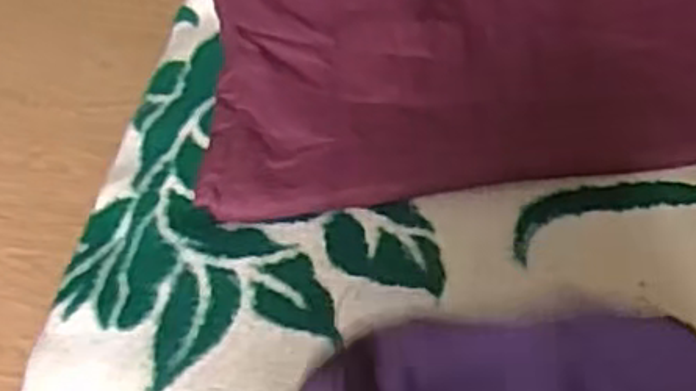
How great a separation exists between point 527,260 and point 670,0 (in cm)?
29.1

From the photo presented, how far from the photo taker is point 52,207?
1.494 m

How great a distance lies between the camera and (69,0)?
5.426ft

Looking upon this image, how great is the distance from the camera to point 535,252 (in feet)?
2.595

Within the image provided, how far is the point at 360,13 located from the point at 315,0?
0.158 ft

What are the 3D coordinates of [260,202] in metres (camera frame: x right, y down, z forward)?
(-0.070, 0.005, 0.831)

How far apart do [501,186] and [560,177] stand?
0.168 ft

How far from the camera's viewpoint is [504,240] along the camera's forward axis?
79.3 cm

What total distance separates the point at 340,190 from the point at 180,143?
0.547 ft

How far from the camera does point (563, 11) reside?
85.5 cm

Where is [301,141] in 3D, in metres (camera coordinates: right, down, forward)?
(-0.038, -0.046, 0.841)

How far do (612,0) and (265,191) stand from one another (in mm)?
354

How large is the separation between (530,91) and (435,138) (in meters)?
0.091

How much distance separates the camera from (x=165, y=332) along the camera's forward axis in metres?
0.805

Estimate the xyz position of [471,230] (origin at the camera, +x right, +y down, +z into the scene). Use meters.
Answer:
(0.102, 0.029, 0.802)

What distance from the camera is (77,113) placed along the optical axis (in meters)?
1.554

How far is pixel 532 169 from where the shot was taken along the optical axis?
2.662ft

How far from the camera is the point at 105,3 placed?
5.347 feet
